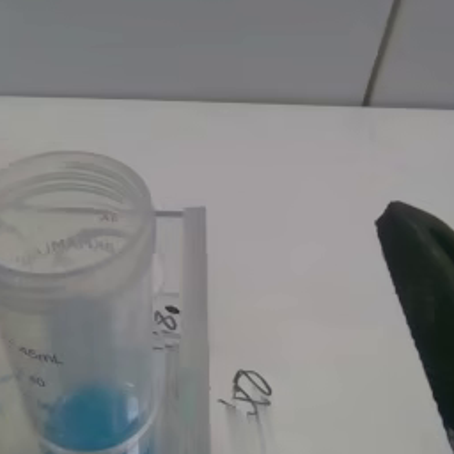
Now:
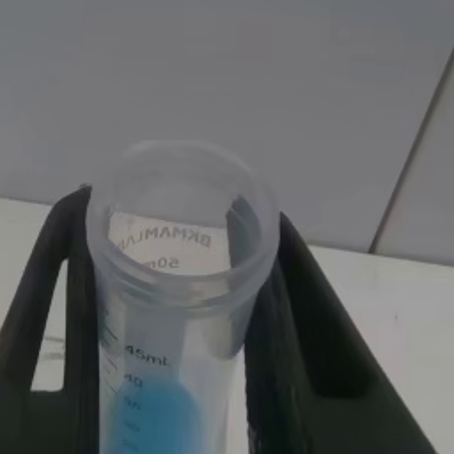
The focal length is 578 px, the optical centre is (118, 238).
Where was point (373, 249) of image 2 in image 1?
[366, 102]
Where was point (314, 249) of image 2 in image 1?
[305, 107]
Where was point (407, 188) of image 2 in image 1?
[402, 17]
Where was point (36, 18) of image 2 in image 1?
out of view
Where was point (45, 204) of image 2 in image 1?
out of view
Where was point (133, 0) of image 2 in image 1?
out of view
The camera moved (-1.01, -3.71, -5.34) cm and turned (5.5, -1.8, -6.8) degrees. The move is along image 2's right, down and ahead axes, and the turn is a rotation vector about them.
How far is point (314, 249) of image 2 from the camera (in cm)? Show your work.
In image 1: (305, 107)
Lens distortion: small
With the camera's turn undone = (305, 107) rotated by (-5.5, 1.8, 6.8) degrees = (333, 187)
Shift in y = 187 − 249 = -62 px
Pixels from centre = 187 − 238 = -51 px
Depth = (focal length × move down − pixels from centre × move ahead) / shift = (578 × (-3.71) − (-51) × (-5.34)) / (-62) = (-2144.38 − 272.34) / (-62) = -2416.72 / (-62) = 39.0 cm
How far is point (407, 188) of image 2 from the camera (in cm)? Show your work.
In image 1: (402, 17)
Lens distortion: small
With the camera's turn undone = (402, 17) rotated by (-5.5, 1.8, 6.8) degrees = (437, 111)
Shift in y = 111 − 188 = -77 px
Pixels from centre = 111 − 238 = -127 px
Depth = (focal length × move down − pixels from centre × move ahead) / shift = (578 × (-3.71) − (-127) × (-5.34)) / (-77) = (-2144.38 − 678.18) / (-77) = -2822.56 / (-77) = 36.7 cm
